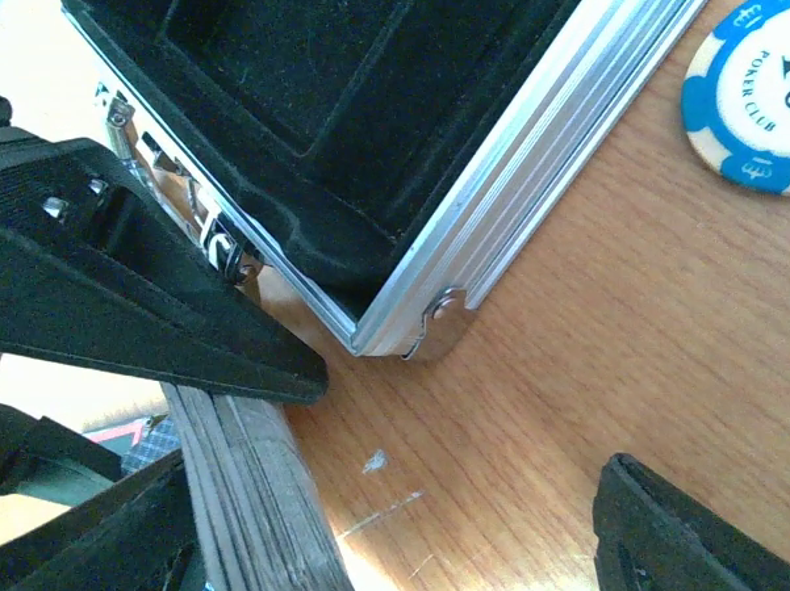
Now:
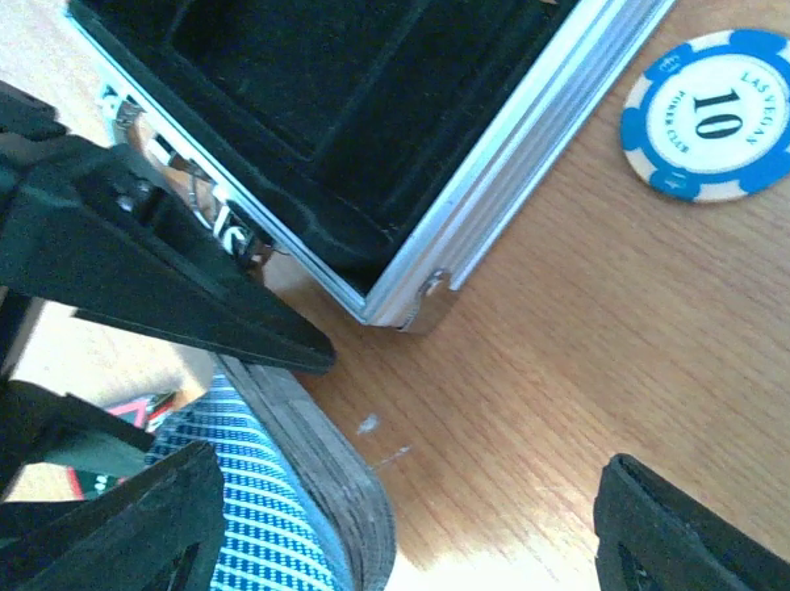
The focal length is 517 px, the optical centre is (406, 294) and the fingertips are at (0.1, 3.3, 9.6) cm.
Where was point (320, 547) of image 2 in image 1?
out of view
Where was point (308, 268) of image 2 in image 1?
[293, 285]
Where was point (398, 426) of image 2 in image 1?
[409, 466]
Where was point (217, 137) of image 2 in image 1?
[197, 133]
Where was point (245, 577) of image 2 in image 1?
out of view
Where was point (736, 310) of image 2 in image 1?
out of view
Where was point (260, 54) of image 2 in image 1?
[261, 39]
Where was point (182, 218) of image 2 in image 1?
[150, 222]
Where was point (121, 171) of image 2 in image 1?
[65, 168]
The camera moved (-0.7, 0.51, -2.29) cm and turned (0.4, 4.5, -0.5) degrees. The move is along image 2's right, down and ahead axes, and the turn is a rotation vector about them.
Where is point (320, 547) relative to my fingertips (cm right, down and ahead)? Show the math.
Match in image 1: out of view, so can't triangulate
Depth by eye ~ 9.4 cm
Right of the camera = (x - centre x) * depth / focal length = (320 - 406) * 9.4 / 517 = -1.6 cm
Down from the camera = (y - centre y) * depth / focal length = (547 - 294) * 9.4 / 517 = 4.6 cm
From the fingertips = (right, down, depth) - fingertips = (-1.6, 4.6, 9.4) - (0.1, 3.3, 9.6) = (-1.7, 1.3, -0.2) cm
Would the fingertips close on that exact spot? maybe
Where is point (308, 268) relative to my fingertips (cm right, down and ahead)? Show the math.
Match in image 1: (293, 285)
Lens distortion: small
Without the rotation = (293, 285) rotated by (-0.4, -4.5, 0.5) degrees = (250, 287)
Disparity in x = 250 - 308 = -58 px
Pixels from centre = 250 - 406 = -156 px
Depth = (focal length * move right - pixels from centre * move ahead) / disparity = (517 * (-0.7) - (-156) * (-2.29)) / (-58) = (-361.9 - 357.24) / (-58) = -719.14 / (-58) = 12.4 cm
Right of the camera = (x - centre x) * depth / focal length = (308 - 406) * 12.4 / 517 = -2.4 cm
Down from the camera = (y - centre y) * depth / focal length = (268 - 294) * 12.4 / 517 = -0.6 cm
From the fingertips = (right, down, depth) - fingertips = (-2.4, -0.6, 12.4) - (0.1, 3.3, 9.6) = (-2.5, -3.9, 2.8) cm
Would the fingertips close on that exact spot? no
